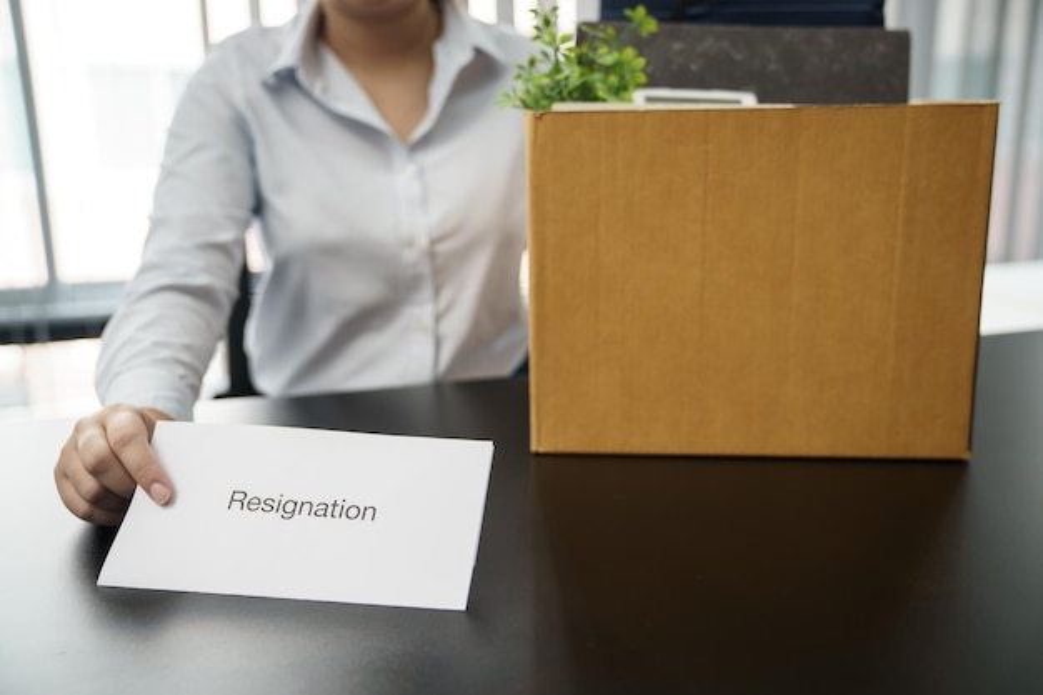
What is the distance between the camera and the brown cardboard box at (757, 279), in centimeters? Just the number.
103.2

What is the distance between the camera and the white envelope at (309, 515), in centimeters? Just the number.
87.9

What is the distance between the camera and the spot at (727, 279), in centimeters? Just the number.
103.3

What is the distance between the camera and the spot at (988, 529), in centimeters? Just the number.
94.1

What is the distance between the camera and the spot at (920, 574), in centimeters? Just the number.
88.1

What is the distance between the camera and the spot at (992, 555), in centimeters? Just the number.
90.4

